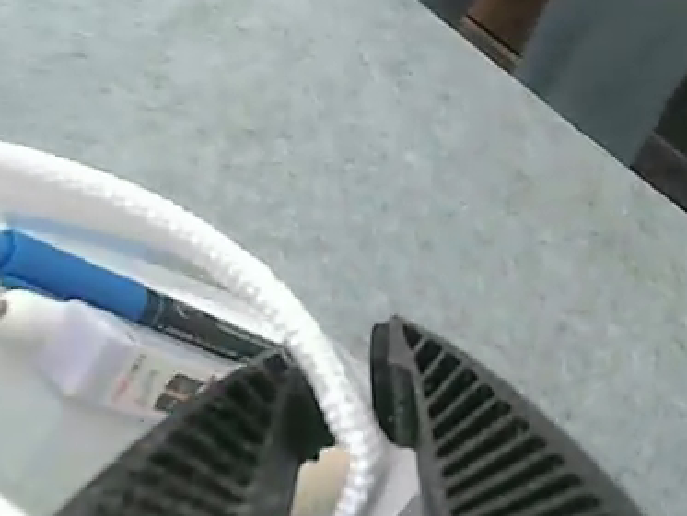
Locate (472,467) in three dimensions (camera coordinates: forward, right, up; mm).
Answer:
(100, 15, -25)

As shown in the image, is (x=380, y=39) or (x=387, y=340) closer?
(x=387, y=340)

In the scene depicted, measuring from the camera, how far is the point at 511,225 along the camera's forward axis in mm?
489

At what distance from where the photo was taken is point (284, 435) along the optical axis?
11.6cm

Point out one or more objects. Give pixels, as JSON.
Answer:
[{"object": "blue pen", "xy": [59, 271]}, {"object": "white tube", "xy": [98, 349]}]

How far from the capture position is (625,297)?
1.595 ft

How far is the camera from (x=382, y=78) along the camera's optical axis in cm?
51.9

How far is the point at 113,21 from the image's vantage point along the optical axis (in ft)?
1.587

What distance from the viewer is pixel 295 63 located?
19.90 inches

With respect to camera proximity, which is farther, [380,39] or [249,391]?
[380,39]

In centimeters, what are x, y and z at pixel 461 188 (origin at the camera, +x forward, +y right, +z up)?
(49.3, 7.0, 4.1)

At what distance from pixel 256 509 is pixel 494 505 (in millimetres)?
28

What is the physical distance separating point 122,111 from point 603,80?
674 millimetres

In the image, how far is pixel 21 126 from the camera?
43.4 cm

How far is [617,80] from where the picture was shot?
0.956 meters

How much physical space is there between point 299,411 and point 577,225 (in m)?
0.410

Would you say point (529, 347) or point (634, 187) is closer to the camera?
point (529, 347)

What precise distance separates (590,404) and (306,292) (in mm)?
162
